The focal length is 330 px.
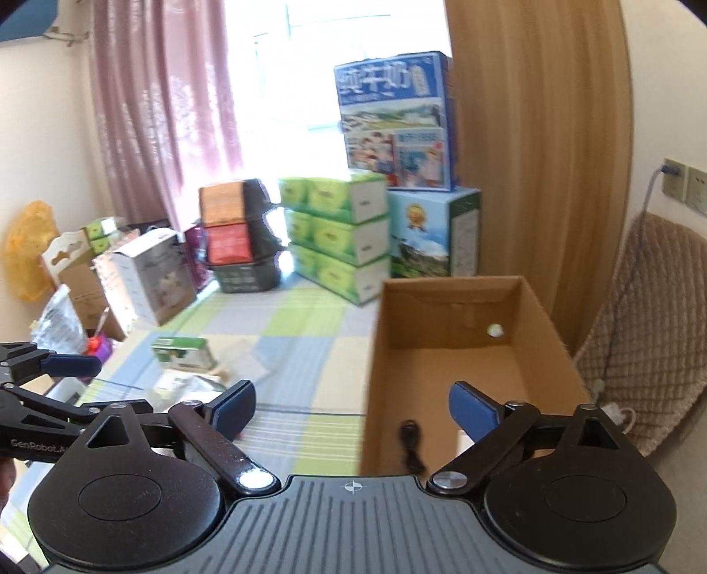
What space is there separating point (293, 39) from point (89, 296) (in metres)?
1.59

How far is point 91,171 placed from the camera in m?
1.55

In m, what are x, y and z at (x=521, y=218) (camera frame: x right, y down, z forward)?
(0.408, -0.211, 0.708)

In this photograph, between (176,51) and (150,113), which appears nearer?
(176,51)

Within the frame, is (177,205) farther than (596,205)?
Yes

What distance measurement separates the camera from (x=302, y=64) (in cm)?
137.7

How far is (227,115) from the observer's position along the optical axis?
4.394 ft

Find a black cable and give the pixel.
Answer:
[411, 446]

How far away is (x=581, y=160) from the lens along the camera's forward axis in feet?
1.99

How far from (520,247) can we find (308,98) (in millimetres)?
1359

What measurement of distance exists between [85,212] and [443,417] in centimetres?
228.9

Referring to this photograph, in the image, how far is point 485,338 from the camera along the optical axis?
50.6 centimetres

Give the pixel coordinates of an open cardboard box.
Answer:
(532, 333)

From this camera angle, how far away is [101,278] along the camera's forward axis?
1.05 meters

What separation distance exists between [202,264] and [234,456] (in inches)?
32.00

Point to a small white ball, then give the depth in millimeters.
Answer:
(495,330), 498 millimeters

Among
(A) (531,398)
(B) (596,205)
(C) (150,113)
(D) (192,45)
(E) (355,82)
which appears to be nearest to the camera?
(A) (531,398)

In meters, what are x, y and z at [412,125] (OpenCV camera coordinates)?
(0.112, -0.337, 0.547)

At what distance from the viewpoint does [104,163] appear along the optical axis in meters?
1.49

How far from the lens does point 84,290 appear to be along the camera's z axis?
1.05 meters
